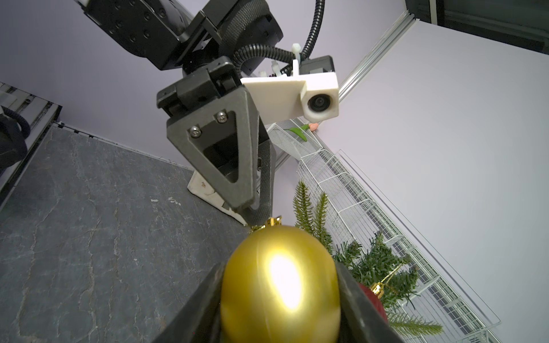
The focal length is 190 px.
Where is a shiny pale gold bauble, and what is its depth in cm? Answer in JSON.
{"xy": [279, 287], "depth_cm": 6.8}
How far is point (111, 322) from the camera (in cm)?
31.5
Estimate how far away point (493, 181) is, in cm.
46.1
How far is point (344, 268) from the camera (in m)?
0.09
